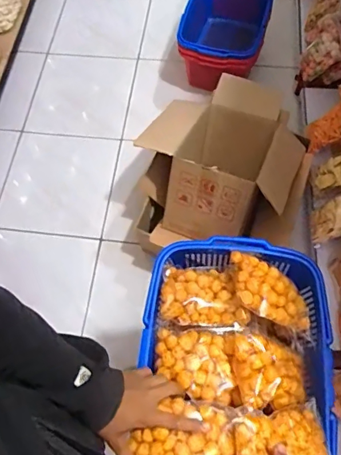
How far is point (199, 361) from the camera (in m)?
0.67
